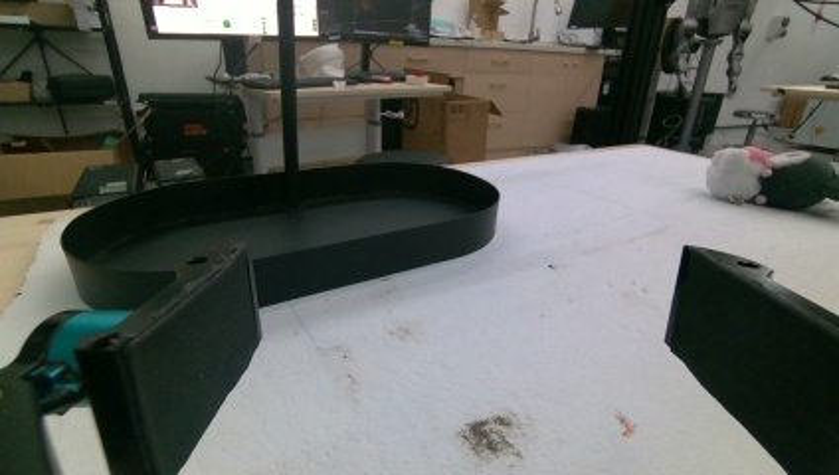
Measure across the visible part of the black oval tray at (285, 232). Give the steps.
True size ≈ 25.7 cm
Edge pixels: (68, 261), (497, 213)
Size in pixels = sqrt((497 - 68)^2 + (261 - 213)^2) = 432 px
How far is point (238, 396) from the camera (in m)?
0.17
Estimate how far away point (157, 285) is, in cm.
21.1
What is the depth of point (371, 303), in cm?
24.5
